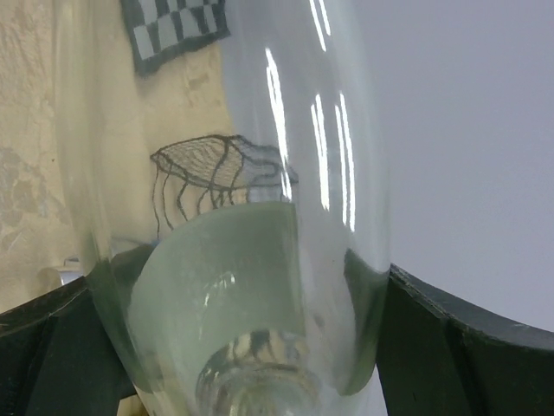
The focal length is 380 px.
Camera-to-spot at pixel 389,381 range?
1: 11.6 cm
2: 5.9 cm
3: 16.4 cm
4: 8.3 cm
1
Of the spot at pixel 378,35 and the spot at pixel 61,295, which one is farther from the camera?
1: the spot at pixel 61,295
2: the spot at pixel 378,35
2
So how much further back is the spot at pixel 499,33 than the spot at pixel 479,377, then?
1: 46.4 cm
2: 91.5 cm
1
Between the spot at pixel 509,263 and the spot at pixel 370,318, which is nearer the lens?
1: the spot at pixel 370,318
2: the spot at pixel 509,263
1
How distant is the spot at pixel 61,295 from the spot at pixel 378,35?
1: 103.7 cm
2: 60.7 cm
3: 177.0 cm
4: 35.6 cm
2
Can you estimate how far the spot at pixel 389,381 is from the spot at pixel 479,377?
1: 3.4 cm
2: 5.0 cm
2
If you measured straight from the spot at pixel 370,318 to the spot at pixel 509,263 with a ruler, what would you get?
1: 56.3 cm
2: 28.2 cm
3: 14.1 cm
4: 7.0 cm
1
